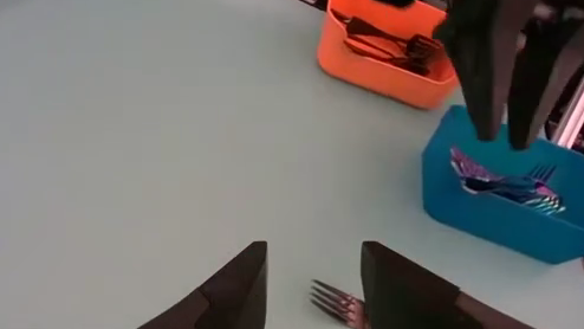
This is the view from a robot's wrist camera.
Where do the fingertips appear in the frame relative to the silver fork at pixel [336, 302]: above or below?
Above.
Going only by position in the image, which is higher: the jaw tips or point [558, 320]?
The jaw tips.
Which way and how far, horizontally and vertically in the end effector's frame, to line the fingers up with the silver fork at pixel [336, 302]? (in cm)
Right by 3.8 centimeters, down by 14.0 centimeters.
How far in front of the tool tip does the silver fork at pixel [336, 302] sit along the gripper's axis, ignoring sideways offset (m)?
0.169 meters.
